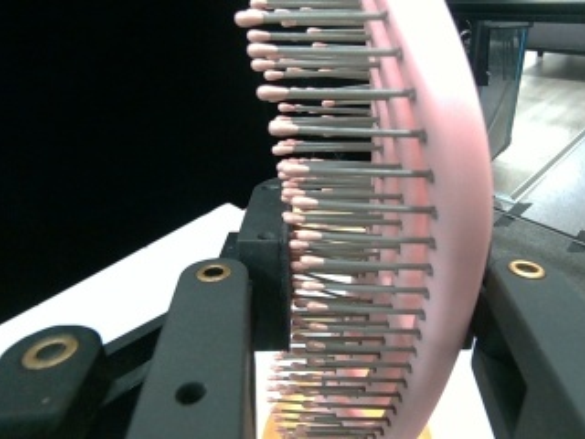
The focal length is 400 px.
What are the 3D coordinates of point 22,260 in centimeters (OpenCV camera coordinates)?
(-56.6, 8.7, 86.9)

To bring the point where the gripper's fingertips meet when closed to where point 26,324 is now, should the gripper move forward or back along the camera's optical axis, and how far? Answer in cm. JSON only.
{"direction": "forward", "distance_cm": 30.3}

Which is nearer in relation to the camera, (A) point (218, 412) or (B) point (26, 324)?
(A) point (218, 412)

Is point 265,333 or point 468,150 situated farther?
point 265,333

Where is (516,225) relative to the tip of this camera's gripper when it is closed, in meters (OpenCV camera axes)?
(0.869, 0.019, 1.399)

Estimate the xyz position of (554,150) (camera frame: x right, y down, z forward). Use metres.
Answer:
(1.343, -0.352, 1.941)

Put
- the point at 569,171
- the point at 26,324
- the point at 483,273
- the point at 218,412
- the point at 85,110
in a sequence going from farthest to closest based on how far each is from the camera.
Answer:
1. the point at 569,171
2. the point at 85,110
3. the point at 26,324
4. the point at 483,273
5. the point at 218,412

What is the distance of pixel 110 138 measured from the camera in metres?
0.85

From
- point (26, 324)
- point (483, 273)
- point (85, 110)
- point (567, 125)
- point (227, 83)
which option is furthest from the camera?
point (567, 125)

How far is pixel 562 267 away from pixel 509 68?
0.93 metres

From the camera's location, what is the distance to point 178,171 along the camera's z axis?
3.174 feet

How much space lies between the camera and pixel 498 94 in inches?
67.06

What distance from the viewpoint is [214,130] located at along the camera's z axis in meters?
0.97

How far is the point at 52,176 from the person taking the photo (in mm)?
821

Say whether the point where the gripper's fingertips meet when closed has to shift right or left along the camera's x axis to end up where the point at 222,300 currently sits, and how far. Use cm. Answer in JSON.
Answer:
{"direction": "left", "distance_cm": 2.8}

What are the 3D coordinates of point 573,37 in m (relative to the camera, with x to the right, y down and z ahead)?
(1.889, -1.227, 2.538)

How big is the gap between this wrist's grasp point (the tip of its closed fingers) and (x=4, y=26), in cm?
83.1

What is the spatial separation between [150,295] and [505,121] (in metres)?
1.96

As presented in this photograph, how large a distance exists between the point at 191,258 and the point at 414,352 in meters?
0.41

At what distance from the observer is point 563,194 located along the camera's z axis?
1624 mm

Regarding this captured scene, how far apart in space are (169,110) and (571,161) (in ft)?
6.15

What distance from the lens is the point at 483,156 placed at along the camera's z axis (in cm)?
6.4

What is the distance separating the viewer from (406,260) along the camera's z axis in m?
0.08

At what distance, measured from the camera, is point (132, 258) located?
484 millimetres

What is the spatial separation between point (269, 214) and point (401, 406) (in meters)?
0.05

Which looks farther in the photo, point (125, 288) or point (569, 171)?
point (569, 171)

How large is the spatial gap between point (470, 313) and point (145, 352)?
6.1cm
